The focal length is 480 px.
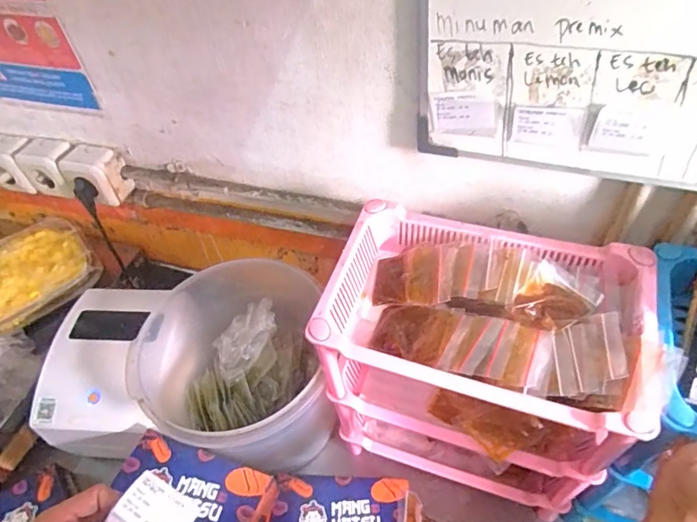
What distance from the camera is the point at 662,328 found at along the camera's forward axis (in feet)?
1.39

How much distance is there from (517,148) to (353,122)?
0.625 ft

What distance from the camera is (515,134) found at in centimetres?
48.5

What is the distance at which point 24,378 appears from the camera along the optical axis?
757mm

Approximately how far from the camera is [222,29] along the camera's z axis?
1.740 ft

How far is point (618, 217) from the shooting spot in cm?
53.4

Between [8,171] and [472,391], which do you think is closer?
[472,391]

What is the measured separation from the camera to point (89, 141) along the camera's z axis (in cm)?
75.3

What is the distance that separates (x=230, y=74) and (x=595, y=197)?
44.4 cm

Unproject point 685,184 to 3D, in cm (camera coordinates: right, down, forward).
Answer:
(31.9, -7.2, 45.4)

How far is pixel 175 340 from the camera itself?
689mm

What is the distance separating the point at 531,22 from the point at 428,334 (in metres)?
0.30

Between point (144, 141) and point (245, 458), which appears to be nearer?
point (245, 458)

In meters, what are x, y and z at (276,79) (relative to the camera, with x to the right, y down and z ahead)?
(-0.084, -0.212, 0.558)

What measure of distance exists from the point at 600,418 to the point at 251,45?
50.5 centimetres

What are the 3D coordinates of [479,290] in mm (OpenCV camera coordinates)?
(134, 30, 492)

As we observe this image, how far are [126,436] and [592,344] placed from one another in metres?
0.58

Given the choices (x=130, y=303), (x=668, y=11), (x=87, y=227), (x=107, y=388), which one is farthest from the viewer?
(x=87, y=227)

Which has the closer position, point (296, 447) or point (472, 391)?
point (472, 391)

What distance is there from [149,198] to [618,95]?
2.197 feet

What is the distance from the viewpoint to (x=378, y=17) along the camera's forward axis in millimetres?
467

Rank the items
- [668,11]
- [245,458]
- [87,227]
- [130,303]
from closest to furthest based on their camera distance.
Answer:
[668,11] < [245,458] < [130,303] < [87,227]

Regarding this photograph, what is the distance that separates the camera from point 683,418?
1.237 ft
